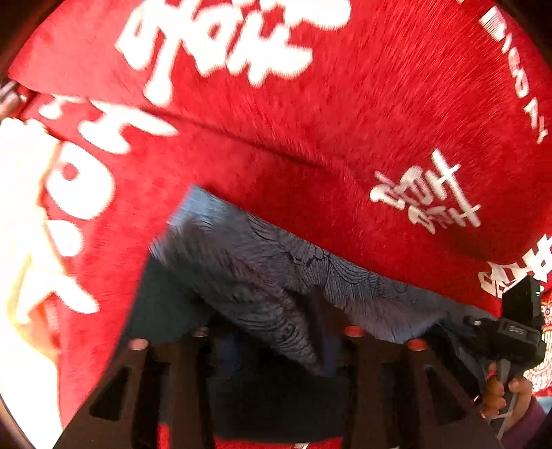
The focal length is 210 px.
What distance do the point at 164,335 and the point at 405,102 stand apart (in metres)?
0.290

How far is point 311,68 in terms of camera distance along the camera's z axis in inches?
5.45

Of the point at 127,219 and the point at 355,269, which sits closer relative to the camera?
the point at 127,219

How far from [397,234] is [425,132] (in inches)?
5.82

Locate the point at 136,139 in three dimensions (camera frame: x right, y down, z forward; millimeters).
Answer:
(-158, -107, 187)

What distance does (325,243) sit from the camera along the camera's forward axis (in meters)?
0.224

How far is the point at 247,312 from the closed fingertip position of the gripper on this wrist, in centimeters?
2.8

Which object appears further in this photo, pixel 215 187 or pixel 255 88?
pixel 215 187

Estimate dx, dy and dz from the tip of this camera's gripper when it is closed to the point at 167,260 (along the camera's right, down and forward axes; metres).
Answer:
(-0.080, -0.015, 0.014)

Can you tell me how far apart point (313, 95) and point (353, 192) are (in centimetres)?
12.6

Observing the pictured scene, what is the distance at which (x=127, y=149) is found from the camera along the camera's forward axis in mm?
180

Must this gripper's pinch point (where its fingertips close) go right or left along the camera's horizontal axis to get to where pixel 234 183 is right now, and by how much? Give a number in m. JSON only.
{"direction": "left", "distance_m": 0.040}

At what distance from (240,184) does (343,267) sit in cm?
13.5

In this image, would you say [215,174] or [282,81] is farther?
[215,174]

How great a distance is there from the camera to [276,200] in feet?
0.709

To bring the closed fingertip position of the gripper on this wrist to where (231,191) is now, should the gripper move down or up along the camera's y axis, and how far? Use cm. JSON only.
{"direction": "up", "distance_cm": 7.6}

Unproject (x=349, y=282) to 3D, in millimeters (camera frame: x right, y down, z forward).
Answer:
(78, 51, 211)

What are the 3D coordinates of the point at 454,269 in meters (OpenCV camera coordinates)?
(0.308, 0.062, 0.269)

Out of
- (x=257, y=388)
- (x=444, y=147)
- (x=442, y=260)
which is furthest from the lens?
(x=442, y=260)

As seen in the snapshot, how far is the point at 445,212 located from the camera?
23.0 centimetres

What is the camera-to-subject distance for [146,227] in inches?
6.53

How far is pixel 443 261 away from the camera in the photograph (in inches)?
10.60

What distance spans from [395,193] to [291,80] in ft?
0.656

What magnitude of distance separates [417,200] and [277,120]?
212 mm

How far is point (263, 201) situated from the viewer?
0.211 m

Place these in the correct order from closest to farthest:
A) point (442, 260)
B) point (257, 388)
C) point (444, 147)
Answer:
1. point (257, 388)
2. point (444, 147)
3. point (442, 260)

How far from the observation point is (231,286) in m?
0.136
